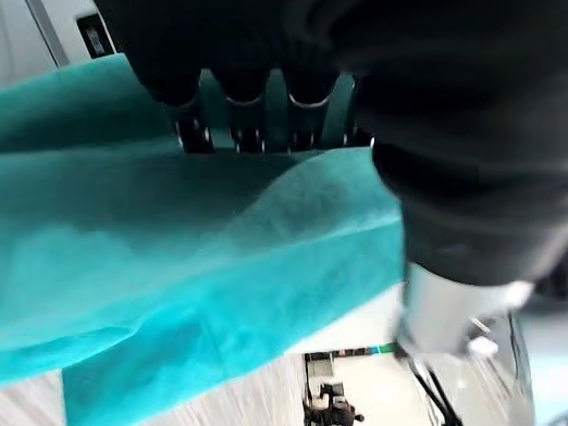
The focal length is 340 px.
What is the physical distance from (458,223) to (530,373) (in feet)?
0.674

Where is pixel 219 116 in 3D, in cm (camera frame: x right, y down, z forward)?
(-2.0, -3.0, 11.0)

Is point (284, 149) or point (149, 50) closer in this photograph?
point (149, 50)

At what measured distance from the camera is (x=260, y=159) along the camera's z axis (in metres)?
0.119

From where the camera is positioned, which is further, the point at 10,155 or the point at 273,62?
the point at 10,155

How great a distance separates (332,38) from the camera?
59 millimetres

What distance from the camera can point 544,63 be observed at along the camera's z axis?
4.3 cm

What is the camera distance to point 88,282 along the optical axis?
0.303 feet

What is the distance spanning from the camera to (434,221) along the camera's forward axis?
6.1 cm

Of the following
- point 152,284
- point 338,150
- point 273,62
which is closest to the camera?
point 273,62

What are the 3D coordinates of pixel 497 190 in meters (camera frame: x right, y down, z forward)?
(0.032, -0.003, 0.052)

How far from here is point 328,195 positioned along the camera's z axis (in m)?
0.118

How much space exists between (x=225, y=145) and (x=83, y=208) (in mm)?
49

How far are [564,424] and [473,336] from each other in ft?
0.648

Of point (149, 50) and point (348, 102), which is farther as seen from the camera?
point (348, 102)

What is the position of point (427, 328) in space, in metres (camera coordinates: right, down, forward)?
(0.041, 0.033, 0.095)

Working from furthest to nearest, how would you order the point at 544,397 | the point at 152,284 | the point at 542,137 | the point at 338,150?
the point at 544,397 → the point at 338,150 → the point at 152,284 → the point at 542,137

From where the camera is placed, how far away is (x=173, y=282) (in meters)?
0.101

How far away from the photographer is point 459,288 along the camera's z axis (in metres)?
0.074

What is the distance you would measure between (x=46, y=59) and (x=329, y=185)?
20.8 cm

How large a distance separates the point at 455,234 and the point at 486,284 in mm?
17

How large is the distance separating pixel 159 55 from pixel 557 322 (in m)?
0.233

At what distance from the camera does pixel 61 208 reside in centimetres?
8.8
